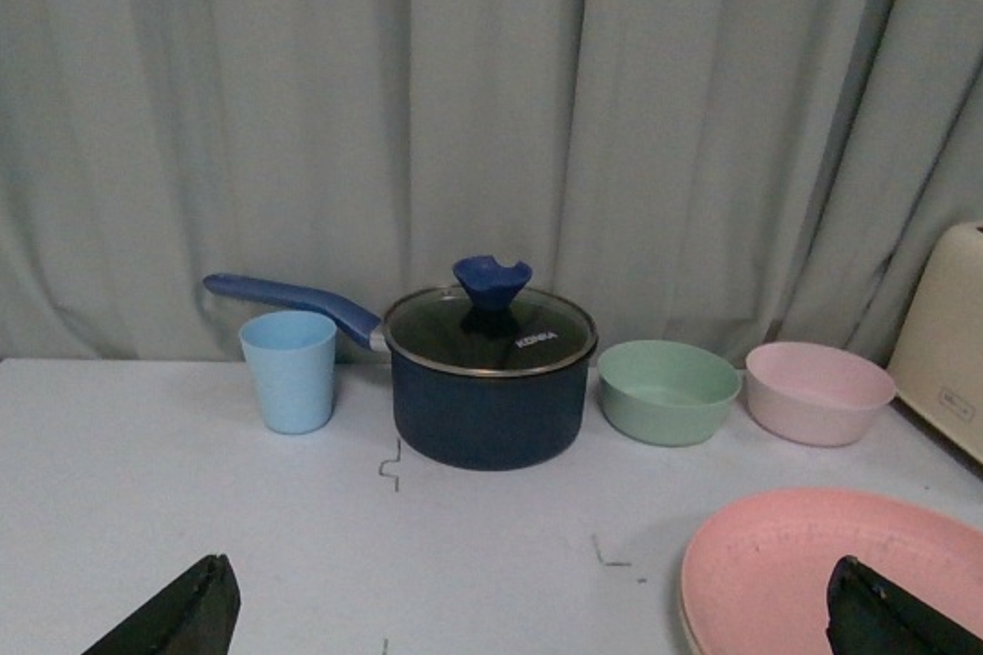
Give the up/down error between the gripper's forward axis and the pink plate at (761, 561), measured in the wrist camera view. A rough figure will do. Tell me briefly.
Estimate: 10 in down.
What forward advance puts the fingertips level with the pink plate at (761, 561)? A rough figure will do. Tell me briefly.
About 11 in.
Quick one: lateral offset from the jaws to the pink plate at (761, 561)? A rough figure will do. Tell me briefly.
My estimate is 7 in right.
